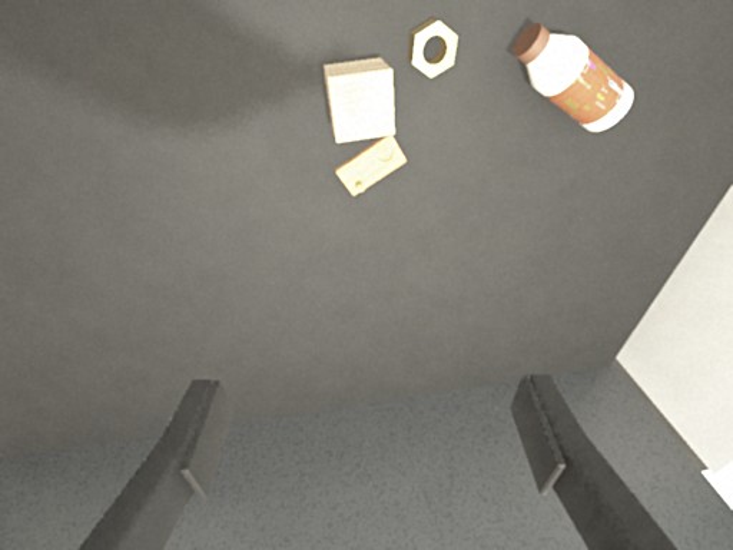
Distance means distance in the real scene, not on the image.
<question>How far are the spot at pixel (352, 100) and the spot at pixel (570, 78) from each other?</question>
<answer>Around 20.5 cm.</answer>
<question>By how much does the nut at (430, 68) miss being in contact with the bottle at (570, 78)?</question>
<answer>Around 5.9 cm.</answer>
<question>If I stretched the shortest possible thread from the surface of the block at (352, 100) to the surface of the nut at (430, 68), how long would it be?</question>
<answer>Around 2.7 cm.</answer>
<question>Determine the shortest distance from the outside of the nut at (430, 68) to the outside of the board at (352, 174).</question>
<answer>Around 6.5 cm.</answer>
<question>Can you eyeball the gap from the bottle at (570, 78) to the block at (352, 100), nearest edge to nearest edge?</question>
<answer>Around 12.4 cm.</answer>
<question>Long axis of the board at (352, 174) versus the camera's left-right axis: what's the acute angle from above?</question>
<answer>Around 32°.</answer>
